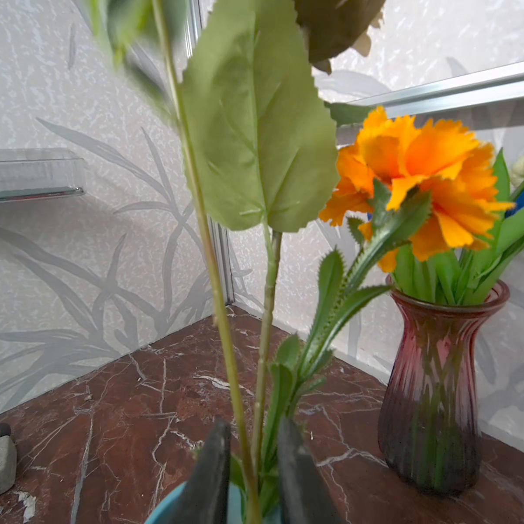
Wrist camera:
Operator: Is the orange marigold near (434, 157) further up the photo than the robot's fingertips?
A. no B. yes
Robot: B
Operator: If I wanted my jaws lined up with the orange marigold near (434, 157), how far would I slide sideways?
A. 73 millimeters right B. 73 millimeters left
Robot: A
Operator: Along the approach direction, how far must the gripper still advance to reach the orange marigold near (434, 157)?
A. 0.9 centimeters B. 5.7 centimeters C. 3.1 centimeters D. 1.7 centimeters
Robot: B
